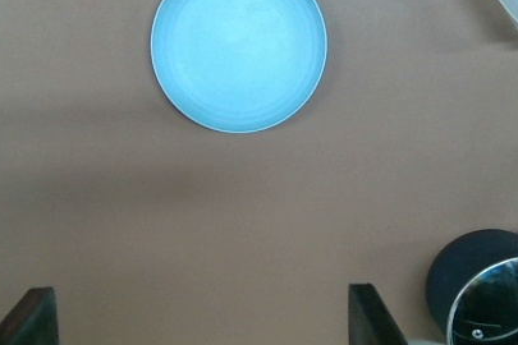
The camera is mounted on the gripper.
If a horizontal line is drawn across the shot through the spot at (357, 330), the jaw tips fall above it.
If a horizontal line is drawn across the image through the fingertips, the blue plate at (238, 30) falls above it.
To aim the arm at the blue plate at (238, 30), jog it 16 mm right and 106 mm up.
